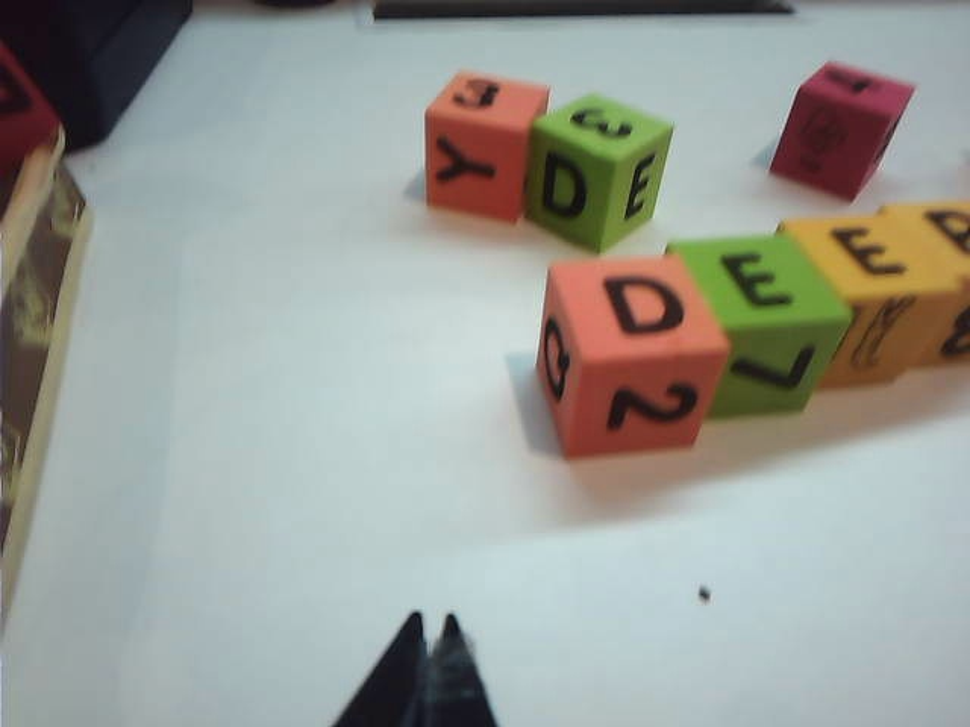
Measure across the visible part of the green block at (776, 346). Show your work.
Physical size ≈ 6.9 cm
Edges: (749, 237), (792, 409)
Size in pixels = √((792 − 749)² + (409 − 237)²) = 177 px
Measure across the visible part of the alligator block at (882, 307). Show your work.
Physical size ≈ 6.5 cm
Edges: (859, 217), (899, 373)
Size in pixels = √((899 − 859)² + (373 − 217)²) = 161 px
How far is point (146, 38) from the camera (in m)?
0.449
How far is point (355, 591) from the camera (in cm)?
21.1
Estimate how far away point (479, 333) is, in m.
0.297
